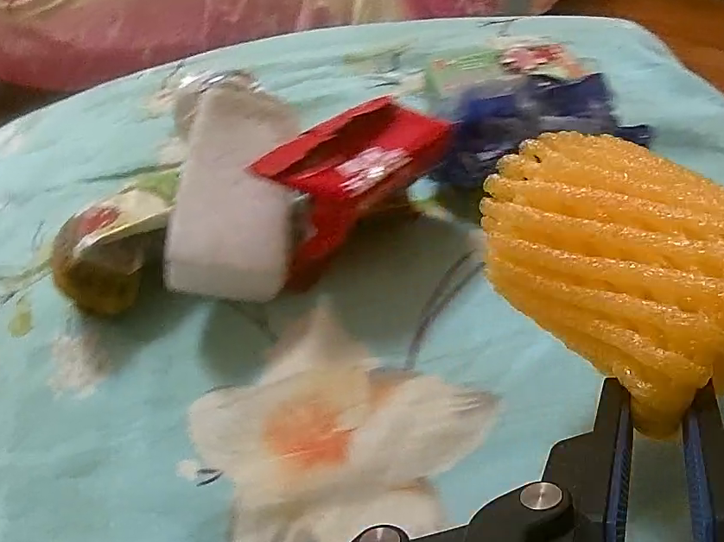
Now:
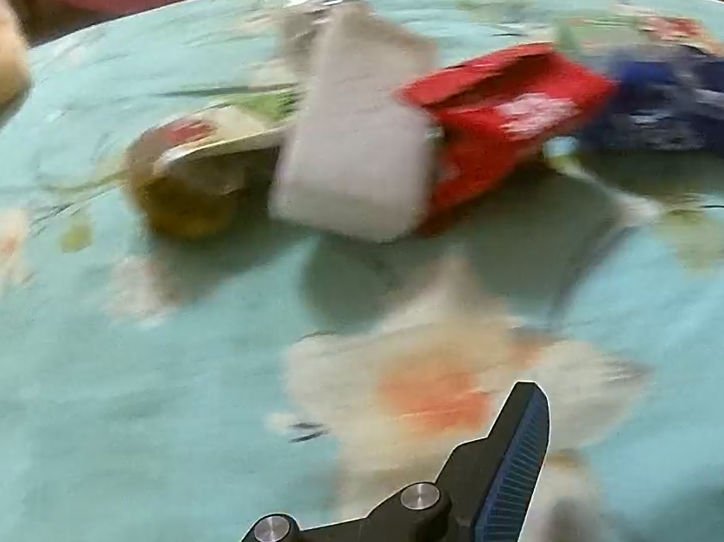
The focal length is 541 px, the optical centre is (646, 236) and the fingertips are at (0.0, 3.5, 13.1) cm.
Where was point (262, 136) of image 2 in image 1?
[154, 218]
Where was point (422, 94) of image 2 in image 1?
[265, 167]
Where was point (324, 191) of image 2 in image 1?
[199, 263]
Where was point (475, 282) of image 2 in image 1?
[339, 331]
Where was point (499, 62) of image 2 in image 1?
[337, 124]
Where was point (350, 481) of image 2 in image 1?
[244, 516]
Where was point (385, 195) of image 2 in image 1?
[250, 261]
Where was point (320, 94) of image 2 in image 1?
[192, 175]
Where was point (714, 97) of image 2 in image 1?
[560, 121]
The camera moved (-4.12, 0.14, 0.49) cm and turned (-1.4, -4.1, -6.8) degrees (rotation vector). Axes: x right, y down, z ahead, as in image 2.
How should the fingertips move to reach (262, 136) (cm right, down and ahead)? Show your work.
Same point in image 1: (154, 218)
Lens distortion: too large to triangulate
Depth by eye ~ 14.3 cm
Right of the camera ~ -12.7 cm
Down from the camera ~ -3.3 cm
From the fingertips = (right, down, depth) - fingertips = (-12.7, -3.3, 14.3) - (0.0, 3.5, 13.1) = (-12.7, -6.8, 1.2) cm
If I closed now, would that point be between the fingertips? no
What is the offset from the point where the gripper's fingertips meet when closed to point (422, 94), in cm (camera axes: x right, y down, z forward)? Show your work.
Same point in image 1: (265, 167)
Lens distortion: too large to triangulate
Depth by eye ~ 16.1 cm
Right of the camera ~ -7.3 cm
Down from the camera ~ -4.6 cm
From the fingertips = (right, down, depth) - fingertips = (-7.3, -4.6, 16.1) - (0.0, 3.5, 13.1) = (-7.3, -8.1, 3.0) cm
If I closed now, would that point be between the fingertips? no
